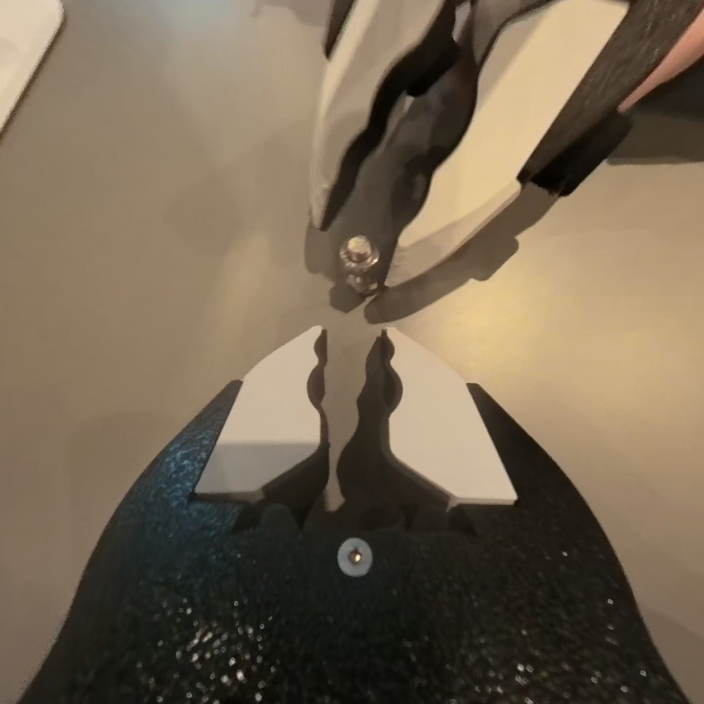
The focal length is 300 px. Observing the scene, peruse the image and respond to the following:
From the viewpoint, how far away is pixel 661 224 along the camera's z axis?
0.483 ft

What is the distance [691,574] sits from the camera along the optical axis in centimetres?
11.9

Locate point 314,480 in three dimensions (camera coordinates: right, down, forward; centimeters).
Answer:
(-0.9, 3.2, 7.3)

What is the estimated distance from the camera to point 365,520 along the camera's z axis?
0.444 feet

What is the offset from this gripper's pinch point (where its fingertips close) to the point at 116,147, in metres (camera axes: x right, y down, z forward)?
(-0.153, -0.123, 0.047)

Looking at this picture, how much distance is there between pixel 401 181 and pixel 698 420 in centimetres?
18.0

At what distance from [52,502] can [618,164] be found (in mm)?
341

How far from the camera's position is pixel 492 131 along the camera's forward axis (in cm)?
9.1

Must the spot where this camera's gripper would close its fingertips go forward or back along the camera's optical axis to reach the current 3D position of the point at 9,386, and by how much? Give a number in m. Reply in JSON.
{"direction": "forward", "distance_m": 0.022}

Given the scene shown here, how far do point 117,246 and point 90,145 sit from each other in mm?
81

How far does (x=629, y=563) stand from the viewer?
0.12 meters

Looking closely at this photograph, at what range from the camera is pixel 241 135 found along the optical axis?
0.18m

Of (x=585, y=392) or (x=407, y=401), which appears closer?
(x=407, y=401)

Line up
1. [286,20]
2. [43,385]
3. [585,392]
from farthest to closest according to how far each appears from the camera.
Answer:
[286,20] → [43,385] → [585,392]

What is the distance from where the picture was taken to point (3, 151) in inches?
7.86

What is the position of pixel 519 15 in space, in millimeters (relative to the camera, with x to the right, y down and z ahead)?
(47, -94, 83)

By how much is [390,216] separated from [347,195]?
4.3 cm

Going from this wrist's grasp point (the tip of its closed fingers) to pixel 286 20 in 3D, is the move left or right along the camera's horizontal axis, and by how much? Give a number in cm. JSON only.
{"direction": "left", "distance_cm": 4.4}

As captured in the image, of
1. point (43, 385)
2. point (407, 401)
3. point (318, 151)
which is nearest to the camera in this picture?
point (407, 401)

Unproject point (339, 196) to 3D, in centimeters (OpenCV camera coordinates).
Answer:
(-0.5, -6.5, 12.4)

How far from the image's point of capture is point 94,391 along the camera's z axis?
0.16 m

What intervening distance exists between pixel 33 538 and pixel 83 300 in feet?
0.41

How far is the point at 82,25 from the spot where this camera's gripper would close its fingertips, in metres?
0.31

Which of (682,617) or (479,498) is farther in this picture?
(682,617)

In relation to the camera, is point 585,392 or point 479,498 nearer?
point 479,498

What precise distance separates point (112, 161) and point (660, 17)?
10.23 inches

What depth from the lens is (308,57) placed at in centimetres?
19.0
